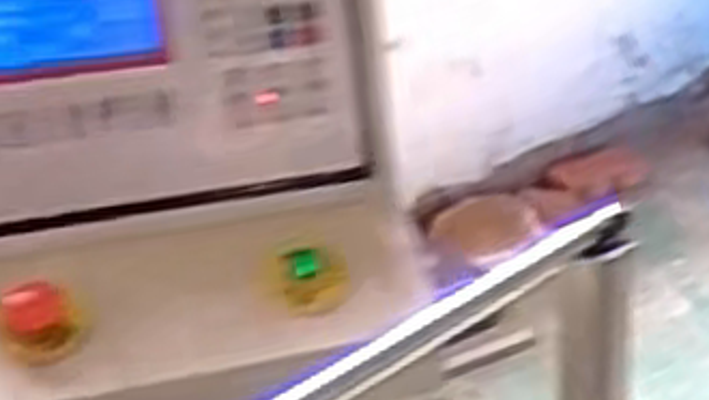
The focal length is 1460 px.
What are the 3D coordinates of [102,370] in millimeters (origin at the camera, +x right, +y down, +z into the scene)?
(-162, 110, 974)

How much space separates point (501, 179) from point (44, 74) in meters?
1.981

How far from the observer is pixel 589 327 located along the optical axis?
1.014 m

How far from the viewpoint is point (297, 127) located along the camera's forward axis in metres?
1.060

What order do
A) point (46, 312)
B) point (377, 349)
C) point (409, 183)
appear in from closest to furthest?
1. point (377, 349)
2. point (46, 312)
3. point (409, 183)

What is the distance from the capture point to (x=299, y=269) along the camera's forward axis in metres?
1.017

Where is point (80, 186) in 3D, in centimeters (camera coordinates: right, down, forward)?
(-18.7, -1.0, 103.5)

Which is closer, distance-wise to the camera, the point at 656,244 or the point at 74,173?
the point at 74,173

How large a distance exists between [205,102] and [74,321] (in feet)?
0.558

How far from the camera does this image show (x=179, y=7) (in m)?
1.004

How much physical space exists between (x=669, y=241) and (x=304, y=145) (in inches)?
72.76

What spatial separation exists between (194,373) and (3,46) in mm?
245

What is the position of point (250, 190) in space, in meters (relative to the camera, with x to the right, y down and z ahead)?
(-0.074, -0.007, 1.062)

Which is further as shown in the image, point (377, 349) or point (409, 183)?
point (409, 183)

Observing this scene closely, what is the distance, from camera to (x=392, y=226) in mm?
1070

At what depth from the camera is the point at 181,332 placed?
38.92 inches

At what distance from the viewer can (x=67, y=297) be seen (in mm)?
987

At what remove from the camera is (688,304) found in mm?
2623

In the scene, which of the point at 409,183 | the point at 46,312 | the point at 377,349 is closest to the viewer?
the point at 377,349

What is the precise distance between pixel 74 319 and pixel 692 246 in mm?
1974

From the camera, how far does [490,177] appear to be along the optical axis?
2.856 m

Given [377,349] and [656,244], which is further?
[656,244]

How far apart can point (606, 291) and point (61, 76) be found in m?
0.392
